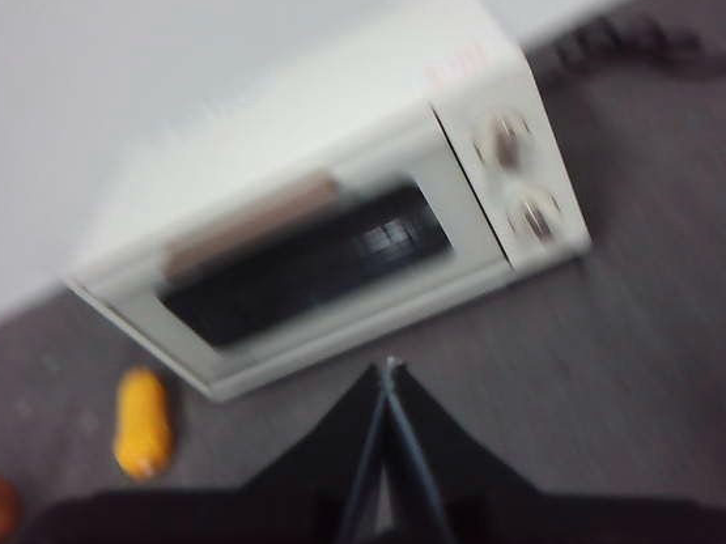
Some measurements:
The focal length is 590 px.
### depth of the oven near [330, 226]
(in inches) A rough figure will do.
17 inches from the camera.

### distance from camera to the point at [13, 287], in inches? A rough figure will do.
It's roughly 38 inches from the lens.

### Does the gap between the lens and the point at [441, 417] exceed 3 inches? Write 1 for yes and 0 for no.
1

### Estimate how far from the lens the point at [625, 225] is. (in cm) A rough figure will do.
About 49 centimeters from the camera.

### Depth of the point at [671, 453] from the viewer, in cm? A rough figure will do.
Maybe 35 centimeters.

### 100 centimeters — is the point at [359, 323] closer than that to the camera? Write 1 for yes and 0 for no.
1

